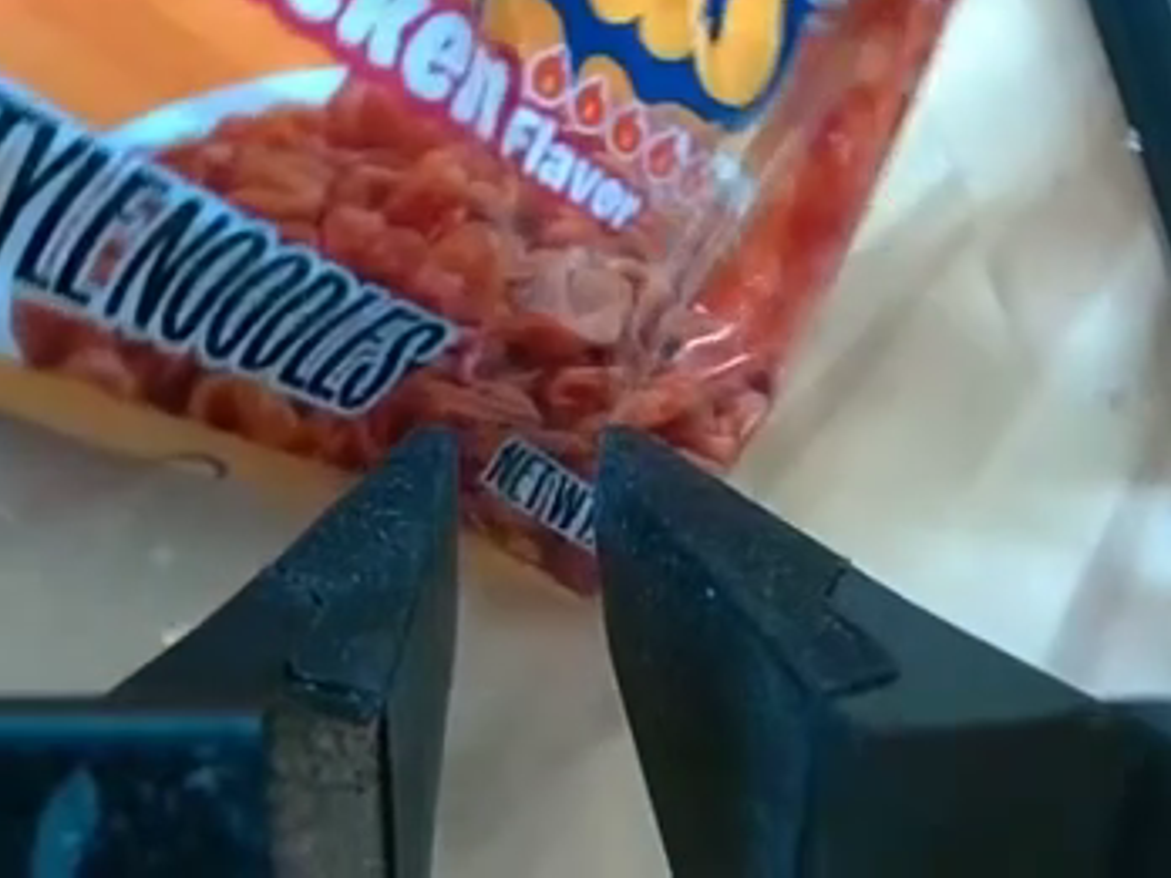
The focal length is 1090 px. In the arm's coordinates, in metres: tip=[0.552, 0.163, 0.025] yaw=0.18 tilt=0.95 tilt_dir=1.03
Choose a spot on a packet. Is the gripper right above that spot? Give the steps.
Packet: pixel (284, 38)
Where the gripper would land: (510, 476)
Error right in the image ≈ -0.038 m
Error up in the image ≈ 0.030 m
Image right, in the arm's axes = (cos(yaw), sin(yaw)) = (cos(0.18), sin(0.18)) = (0.984, 0.179)
Image up, in the arm's axes = (-sin(yaw), cos(yaw)) = (-0.179, 0.984)
Move = error right × image right + error up × image up = -0.038 × (0.984, 0.179) + 0.030 × (-0.179, 0.984) = (-0.043, 0.023) m
Goal = tip + move = (0.552, 0.163) + (-0.043, 0.023) = (0.509, 0.186) m
Distance to move = √((-0.043)² + 0.023²) = 0.049 m
Lined up (within 0.02 m)? 0.049 ≥ 0.02, so no
